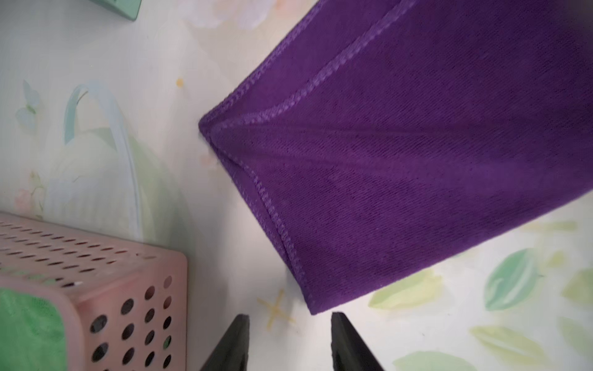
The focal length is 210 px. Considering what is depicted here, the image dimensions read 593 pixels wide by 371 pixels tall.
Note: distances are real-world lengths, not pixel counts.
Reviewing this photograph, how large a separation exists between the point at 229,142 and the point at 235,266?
0.086m

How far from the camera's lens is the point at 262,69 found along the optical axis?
137mm

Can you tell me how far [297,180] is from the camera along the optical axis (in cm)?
13.6

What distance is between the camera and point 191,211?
0.165m

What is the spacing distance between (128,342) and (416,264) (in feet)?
0.568

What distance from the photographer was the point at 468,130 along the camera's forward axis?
10.6cm

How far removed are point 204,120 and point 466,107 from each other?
0.161 metres

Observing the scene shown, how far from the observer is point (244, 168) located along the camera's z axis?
0.145 meters

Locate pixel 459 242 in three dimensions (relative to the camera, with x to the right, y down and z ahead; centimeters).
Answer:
(9.4, 2.7, 11.6)

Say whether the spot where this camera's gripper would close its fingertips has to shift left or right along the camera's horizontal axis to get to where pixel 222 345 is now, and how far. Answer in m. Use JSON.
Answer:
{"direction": "left", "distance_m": 0.024}

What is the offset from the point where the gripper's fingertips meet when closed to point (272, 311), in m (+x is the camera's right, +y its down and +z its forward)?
(-0.015, 0.032, 0.057)

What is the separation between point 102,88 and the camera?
0.179 metres

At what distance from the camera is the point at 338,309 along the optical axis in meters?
0.138

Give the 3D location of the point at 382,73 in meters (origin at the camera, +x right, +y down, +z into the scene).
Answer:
(0.050, -0.062, 0.115)

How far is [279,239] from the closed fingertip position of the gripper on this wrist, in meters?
0.053

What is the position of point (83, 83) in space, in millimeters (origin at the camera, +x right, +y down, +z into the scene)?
(-186, -91, 185)

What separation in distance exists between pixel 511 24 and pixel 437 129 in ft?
0.172

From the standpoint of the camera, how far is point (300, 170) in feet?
0.439

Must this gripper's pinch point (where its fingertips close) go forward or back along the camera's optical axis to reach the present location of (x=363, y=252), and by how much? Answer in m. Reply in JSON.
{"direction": "forward", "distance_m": 0.034}

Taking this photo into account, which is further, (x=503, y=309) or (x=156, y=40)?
(x=156, y=40)

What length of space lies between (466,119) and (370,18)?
73mm

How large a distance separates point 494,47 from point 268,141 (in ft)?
0.406

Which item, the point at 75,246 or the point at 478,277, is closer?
the point at 478,277

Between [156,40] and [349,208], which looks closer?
[349,208]

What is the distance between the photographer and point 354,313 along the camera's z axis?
0.136m
